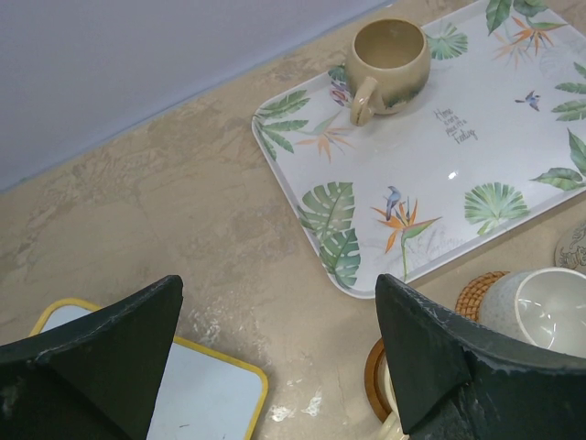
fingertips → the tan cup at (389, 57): 16.0 inches
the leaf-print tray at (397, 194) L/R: Right
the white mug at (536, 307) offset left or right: Right by 9.8 inches
